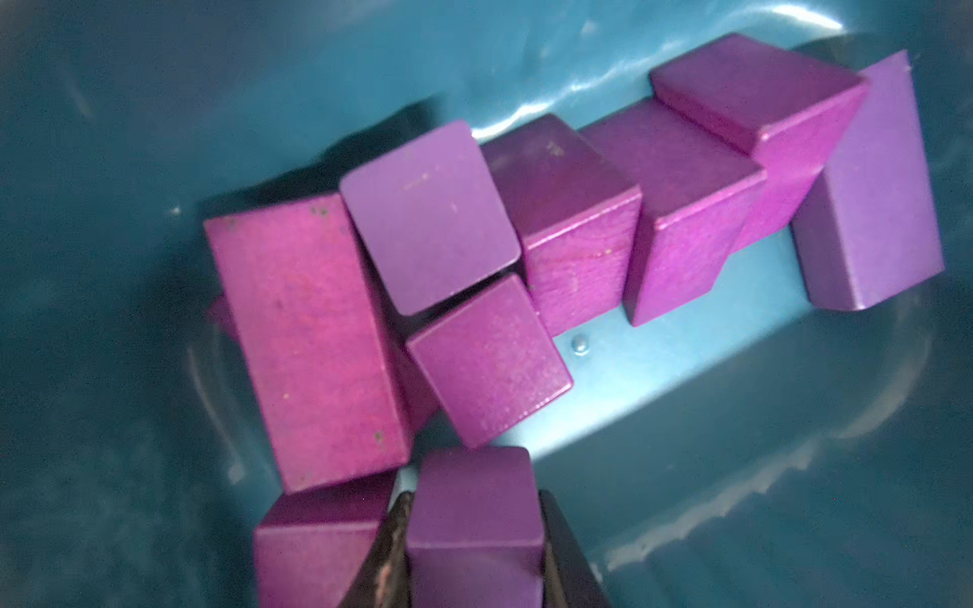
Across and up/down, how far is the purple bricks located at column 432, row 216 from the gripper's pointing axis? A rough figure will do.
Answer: left 1 cm, then up 7 cm
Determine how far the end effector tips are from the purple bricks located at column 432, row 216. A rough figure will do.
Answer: 7 cm
